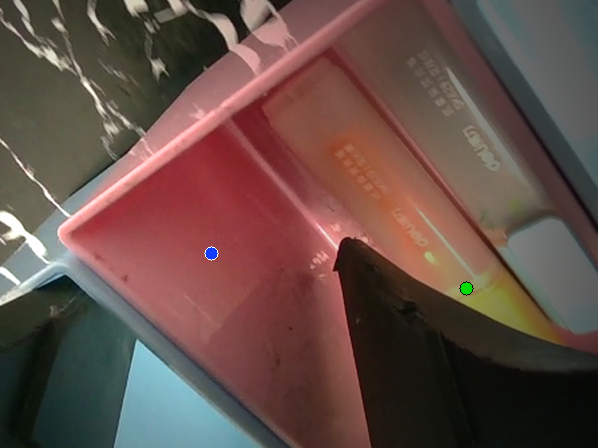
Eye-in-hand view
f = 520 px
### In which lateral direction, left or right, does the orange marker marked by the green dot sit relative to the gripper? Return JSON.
{"answer": "right"}

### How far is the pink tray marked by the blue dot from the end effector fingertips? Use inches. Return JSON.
{"answer_in": 1.1}

